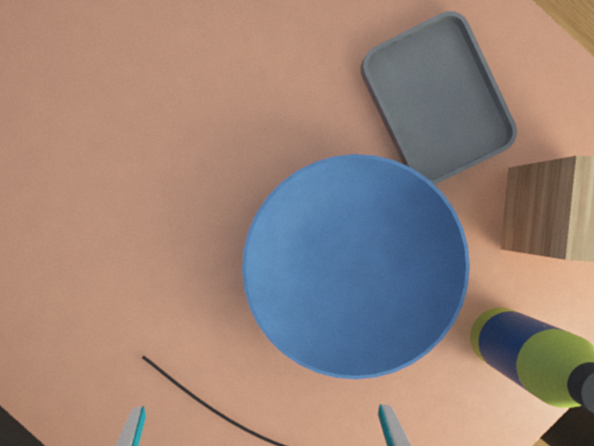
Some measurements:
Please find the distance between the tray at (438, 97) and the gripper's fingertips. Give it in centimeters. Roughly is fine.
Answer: 34 centimeters, roughly.
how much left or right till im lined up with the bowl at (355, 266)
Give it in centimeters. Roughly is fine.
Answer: Just about 9 centimeters to the right.
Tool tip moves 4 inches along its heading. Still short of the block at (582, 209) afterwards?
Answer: Yes.
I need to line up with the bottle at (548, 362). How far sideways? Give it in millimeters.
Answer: It's 201 millimeters to the right.
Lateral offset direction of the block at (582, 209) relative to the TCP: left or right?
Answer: Confirmed: right.
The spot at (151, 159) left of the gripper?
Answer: Yes.
